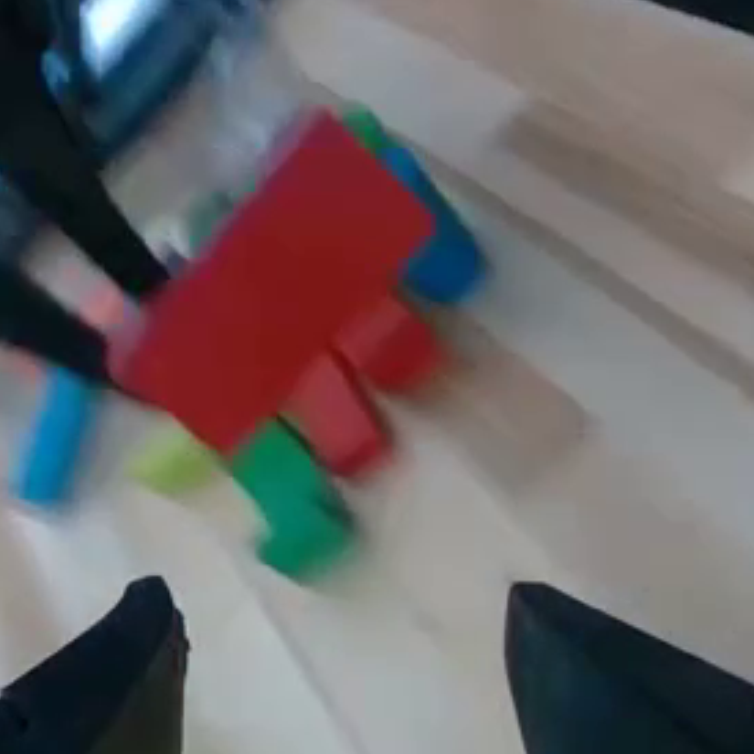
**Question:** A box must be placed so both the green block located at <174, 464> and the red block located at <313, 248> are to its left in the image. Which one should it sit just beside, the red block located at <313, 248> or the green block located at <174, 464>?
Options: the green block | the red block
**Answer:** the red block

**Question:** Turn the image upside down: which of the red block located at <313, 248> or the green block located at <174, 464> would now appear higher?
Options: the green block | the red block
**Answer:** the green block

**Question:** If someone said the red block located at <313, 248> is nearer the camera than the green block located at <174, 464>, would they be wrong or right?
Options: wrong | right
**Answer:** right

**Question:** If a crop mistakenly cut the green block located at <174, 464> out of the photo, which half was removed, left or right?
Options: right | left
**Answer:** left

**Question:** If the image is revealed gradually from the bottom up, which of the green block located at <174, 464> or the red block located at <313, 248> appears last?
Options: the red block | the green block
**Answer:** the red block

